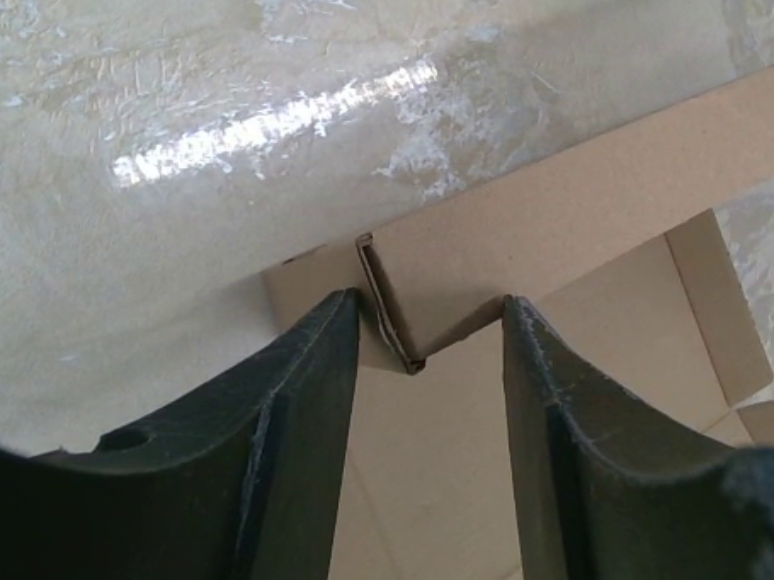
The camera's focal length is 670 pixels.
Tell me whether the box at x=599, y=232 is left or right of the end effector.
Right.
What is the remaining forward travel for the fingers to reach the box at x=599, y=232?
1.9 centimeters forward.
